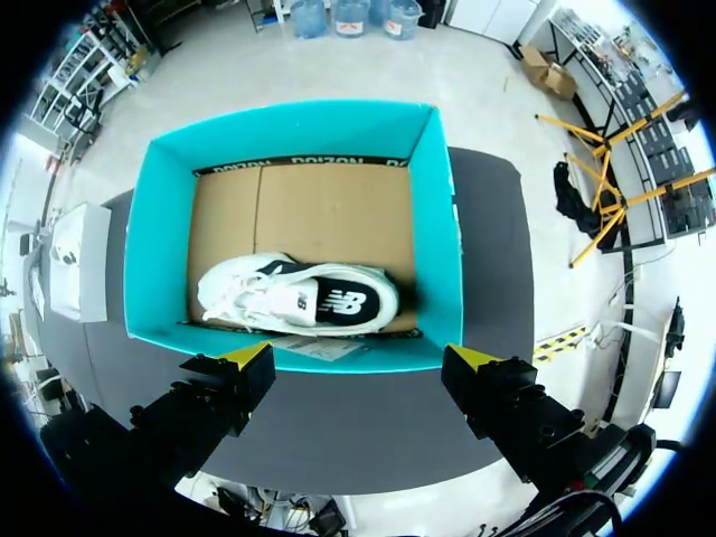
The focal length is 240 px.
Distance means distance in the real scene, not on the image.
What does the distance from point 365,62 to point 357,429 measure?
198.8 cm

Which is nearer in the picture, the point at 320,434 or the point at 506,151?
the point at 320,434

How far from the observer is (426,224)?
297 mm

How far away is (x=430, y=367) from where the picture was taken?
0.192 metres

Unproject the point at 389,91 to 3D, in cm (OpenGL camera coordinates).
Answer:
(19.4, 112.8, -124.2)

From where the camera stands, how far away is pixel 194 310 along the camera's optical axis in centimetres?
33.8

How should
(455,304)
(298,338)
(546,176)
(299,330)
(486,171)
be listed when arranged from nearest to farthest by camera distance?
1. (455,304)
2. (299,330)
3. (298,338)
4. (486,171)
5. (546,176)

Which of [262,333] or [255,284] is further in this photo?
[262,333]

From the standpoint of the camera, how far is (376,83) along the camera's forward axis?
4.090ft

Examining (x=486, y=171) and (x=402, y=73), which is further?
(x=402, y=73)

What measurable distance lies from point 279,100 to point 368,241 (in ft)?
4.796

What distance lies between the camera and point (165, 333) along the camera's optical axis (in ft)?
0.782

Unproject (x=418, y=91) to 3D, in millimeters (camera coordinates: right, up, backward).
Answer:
(395, 1160, -1249)

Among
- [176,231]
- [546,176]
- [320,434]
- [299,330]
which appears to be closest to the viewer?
[299,330]

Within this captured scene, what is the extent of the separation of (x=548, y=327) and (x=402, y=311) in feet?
4.689

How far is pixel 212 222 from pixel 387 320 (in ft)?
1.088

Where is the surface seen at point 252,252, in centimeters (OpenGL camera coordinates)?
(-17.2, 1.9, -35.2)

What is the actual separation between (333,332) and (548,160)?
1949 mm

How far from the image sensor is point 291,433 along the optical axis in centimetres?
33.2

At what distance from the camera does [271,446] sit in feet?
1.073

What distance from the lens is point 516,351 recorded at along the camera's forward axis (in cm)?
35.7

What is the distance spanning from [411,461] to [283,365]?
1.192 ft

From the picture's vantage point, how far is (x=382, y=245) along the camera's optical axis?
0.358 meters
